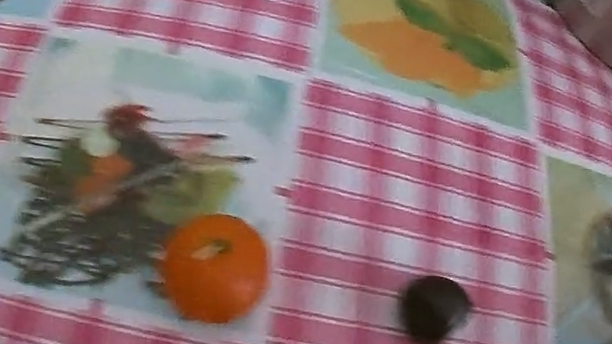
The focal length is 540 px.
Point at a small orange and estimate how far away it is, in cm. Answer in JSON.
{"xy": [215, 256], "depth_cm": 16.9}
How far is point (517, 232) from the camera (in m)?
0.228
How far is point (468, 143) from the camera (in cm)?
24.1
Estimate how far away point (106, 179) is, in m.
0.204
